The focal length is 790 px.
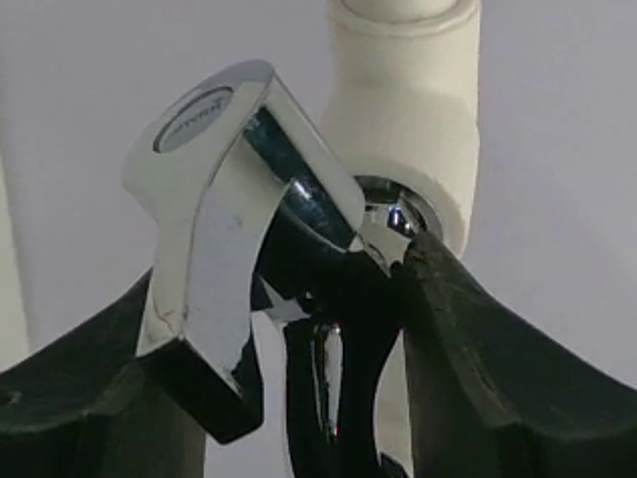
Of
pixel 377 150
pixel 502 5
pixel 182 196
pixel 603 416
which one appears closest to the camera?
pixel 603 416

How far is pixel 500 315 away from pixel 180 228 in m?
0.042

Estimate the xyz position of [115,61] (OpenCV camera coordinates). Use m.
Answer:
(-0.171, -0.150, 0.655)

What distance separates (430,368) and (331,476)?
1.09 inches

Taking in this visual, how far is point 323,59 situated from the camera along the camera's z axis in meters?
0.630

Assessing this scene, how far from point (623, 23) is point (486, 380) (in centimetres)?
58.0

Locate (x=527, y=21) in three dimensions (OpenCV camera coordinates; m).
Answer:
(0.162, -0.169, 0.597)

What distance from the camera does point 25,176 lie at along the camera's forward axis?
70.3 cm

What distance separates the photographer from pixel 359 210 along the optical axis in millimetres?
125

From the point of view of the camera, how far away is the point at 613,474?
48 millimetres

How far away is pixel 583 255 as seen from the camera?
655 mm

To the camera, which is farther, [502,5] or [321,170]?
[502,5]

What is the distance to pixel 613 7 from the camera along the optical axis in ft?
1.917

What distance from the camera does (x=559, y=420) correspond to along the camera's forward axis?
0.064 meters

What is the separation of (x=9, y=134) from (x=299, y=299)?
641 mm

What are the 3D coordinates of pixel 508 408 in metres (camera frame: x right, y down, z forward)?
(0.016, 0.014, 0.069)

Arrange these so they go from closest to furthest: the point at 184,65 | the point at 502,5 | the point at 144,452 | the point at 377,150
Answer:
the point at 144,452
the point at 377,150
the point at 502,5
the point at 184,65

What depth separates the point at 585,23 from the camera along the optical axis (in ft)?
1.941

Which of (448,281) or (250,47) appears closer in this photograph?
(448,281)

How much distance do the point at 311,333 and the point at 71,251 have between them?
25.23 inches

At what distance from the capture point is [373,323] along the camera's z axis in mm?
125

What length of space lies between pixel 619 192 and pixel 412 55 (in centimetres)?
52.1
